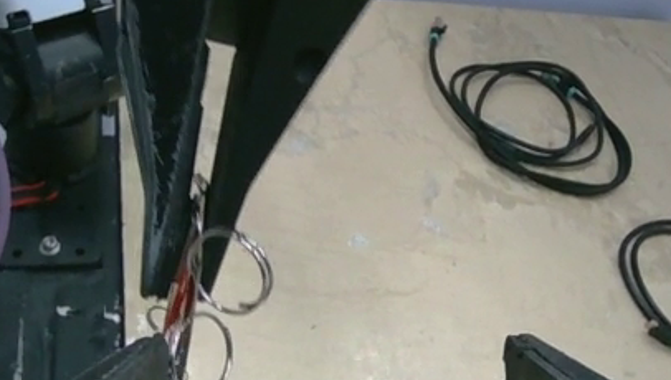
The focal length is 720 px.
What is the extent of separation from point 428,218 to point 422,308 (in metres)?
0.09

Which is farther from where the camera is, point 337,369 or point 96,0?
point 337,369

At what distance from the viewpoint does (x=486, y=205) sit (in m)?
0.63

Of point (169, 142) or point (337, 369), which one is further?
point (337, 369)

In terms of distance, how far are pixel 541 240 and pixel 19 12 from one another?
1.442 ft

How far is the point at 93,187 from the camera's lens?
0.54 meters

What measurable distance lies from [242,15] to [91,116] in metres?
0.37

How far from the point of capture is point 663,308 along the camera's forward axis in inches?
23.53

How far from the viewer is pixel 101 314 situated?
482 mm

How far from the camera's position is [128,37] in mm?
168

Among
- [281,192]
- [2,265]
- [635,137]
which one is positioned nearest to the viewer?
[2,265]

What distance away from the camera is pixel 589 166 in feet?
2.29

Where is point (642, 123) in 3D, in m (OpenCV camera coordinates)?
(0.331, -0.072, 0.769)

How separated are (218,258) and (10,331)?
1.062 ft

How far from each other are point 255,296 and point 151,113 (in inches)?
14.41

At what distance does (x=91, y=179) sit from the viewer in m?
0.54

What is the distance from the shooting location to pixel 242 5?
16.5cm

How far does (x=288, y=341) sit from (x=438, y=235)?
0.545 feet

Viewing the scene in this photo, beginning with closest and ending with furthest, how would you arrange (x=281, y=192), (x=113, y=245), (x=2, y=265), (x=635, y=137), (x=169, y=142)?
(x=169, y=142)
(x=2, y=265)
(x=113, y=245)
(x=281, y=192)
(x=635, y=137)

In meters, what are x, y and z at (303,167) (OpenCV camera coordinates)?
(-0.027, -0.019, 0.613)

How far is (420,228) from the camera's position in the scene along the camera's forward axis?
1.956ft

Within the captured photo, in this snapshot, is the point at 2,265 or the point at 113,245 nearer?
the point at 2,265

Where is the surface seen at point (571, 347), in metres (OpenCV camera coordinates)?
(0.182, 0.122, 0.550)
